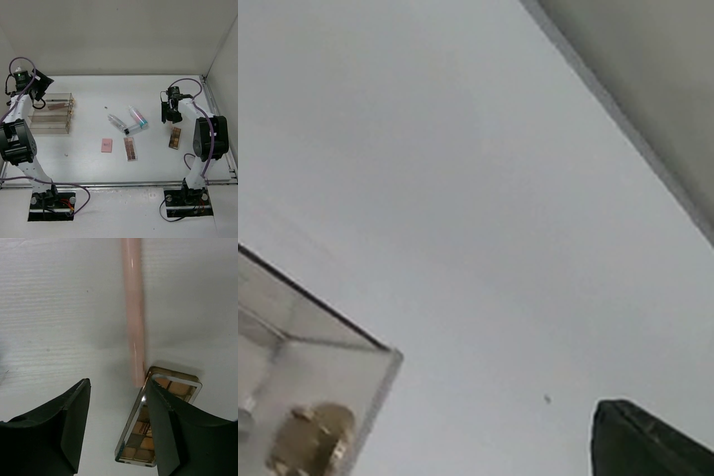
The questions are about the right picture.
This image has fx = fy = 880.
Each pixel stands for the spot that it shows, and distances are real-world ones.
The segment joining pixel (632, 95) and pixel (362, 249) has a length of twenty-one centimetres.
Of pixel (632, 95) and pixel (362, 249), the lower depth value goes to pixel (362, 249).
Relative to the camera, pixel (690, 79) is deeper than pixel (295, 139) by fourteen centimetres.
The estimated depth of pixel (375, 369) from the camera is twenty-nine centimetres.
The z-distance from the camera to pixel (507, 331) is forty-two centimetres.
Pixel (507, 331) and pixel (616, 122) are fourteen centimetres apart.
